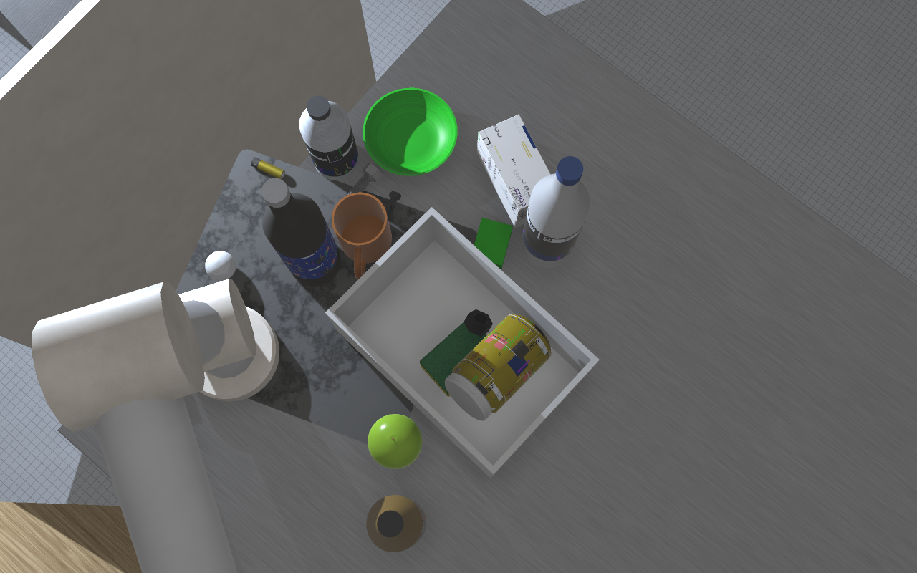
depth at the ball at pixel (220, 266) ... 1.3 meters
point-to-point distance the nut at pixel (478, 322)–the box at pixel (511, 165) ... 0.2 meters
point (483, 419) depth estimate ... 1.2 meters
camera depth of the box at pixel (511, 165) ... 1.3 meters
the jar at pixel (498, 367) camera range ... 1.2 meters
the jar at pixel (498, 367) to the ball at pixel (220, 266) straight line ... 0.4 meters
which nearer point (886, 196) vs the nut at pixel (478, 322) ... The nut at pixel (478, 322)
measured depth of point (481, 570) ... 1.3 meters
